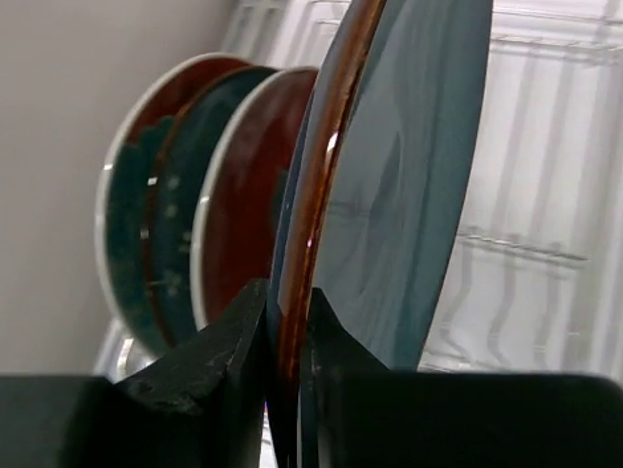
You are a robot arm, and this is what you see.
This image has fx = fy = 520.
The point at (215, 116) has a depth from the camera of 28.6 centimetres.
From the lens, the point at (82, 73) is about 44.3 centimetres away.
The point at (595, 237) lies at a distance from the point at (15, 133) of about 46.2 centimetres.
